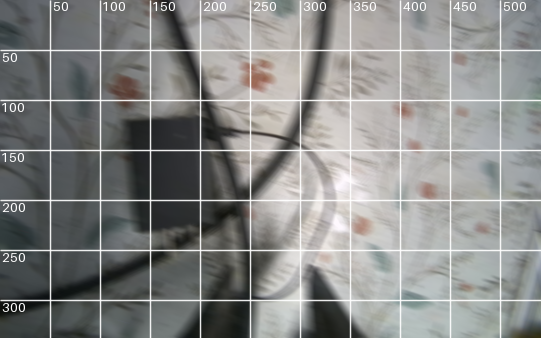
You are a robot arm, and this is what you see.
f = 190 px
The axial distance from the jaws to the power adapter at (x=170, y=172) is 1.7 cm.
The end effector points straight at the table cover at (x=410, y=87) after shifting 10.1 cm right and 7.6 cm up.
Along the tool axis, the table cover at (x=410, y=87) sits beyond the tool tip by 8.2 cm.
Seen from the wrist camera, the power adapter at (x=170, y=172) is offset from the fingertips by 4.6 cm left.
